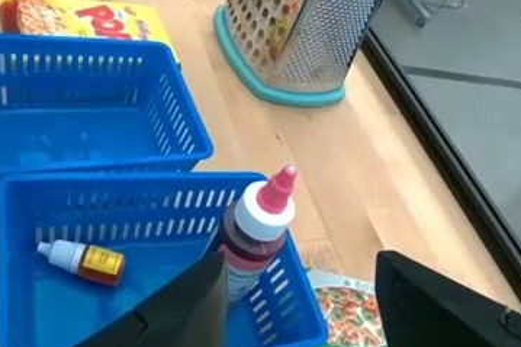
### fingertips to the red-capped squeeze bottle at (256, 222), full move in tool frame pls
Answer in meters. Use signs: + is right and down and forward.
(-0.011, 0.035, 0.102)

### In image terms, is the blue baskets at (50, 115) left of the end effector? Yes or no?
Yes.

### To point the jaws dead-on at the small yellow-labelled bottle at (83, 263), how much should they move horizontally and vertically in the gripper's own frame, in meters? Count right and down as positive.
(-0.105, 0.072)

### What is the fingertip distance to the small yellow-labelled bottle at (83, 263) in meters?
0.182

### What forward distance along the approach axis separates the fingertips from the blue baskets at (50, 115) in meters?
0.235

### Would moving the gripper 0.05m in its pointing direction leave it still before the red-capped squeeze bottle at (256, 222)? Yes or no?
Yes.

